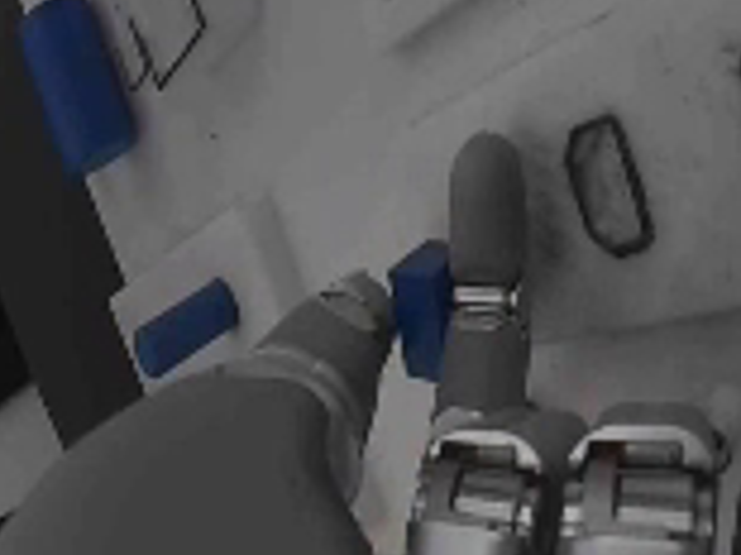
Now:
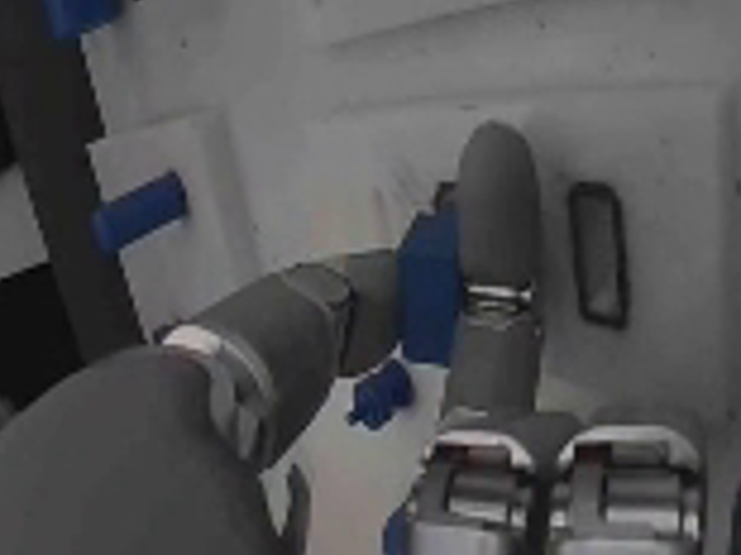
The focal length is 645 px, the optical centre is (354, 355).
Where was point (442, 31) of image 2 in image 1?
out of view
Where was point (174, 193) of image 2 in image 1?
[220, 300]
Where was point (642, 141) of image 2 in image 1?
out of view
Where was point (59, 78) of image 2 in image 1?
[68, 254]
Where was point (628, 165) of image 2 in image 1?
out of view
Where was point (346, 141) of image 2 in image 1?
[441, 140]
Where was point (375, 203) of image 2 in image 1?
hidden
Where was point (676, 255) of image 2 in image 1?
out of view
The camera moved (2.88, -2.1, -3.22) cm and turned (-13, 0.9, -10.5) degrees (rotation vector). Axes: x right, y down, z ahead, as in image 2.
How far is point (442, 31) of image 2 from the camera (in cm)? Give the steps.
In image 1: out of view, so can't triangulate
Depth ≈ 13.2 cm
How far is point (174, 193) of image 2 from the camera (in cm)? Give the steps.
In image 1: (220, 300)
Lens distortion: too large to triangulate
Depth ≈ 24.1 cm
